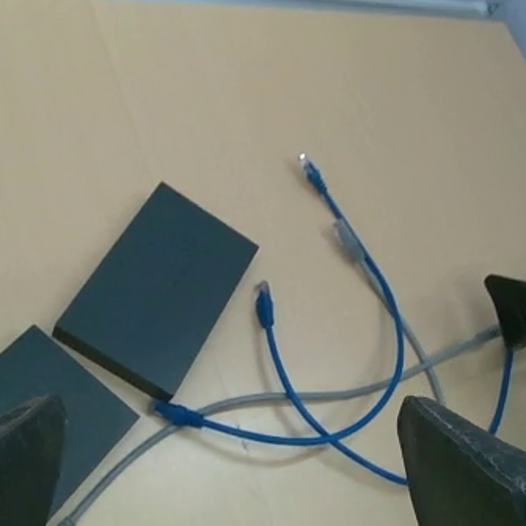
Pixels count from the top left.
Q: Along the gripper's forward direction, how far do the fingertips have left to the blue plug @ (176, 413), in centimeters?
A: 16.1 centimeters.
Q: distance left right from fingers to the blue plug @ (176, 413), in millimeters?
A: 51 millimeters left.
